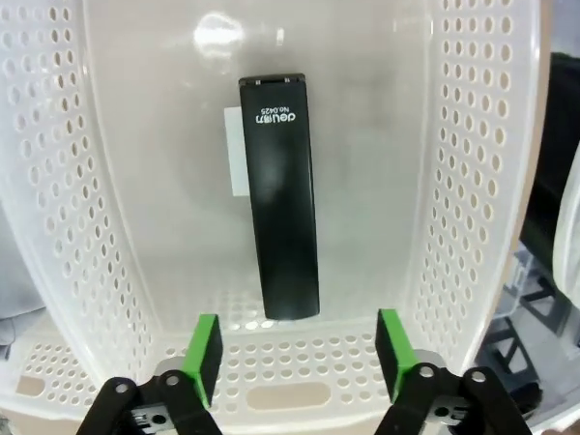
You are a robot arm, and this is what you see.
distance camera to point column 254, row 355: 0.221 m
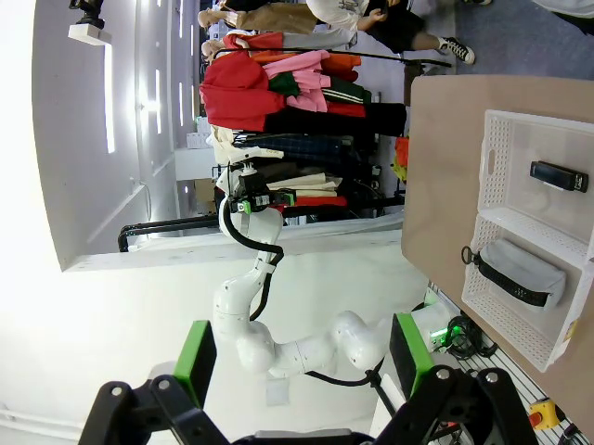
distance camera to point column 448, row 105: 0.782 m
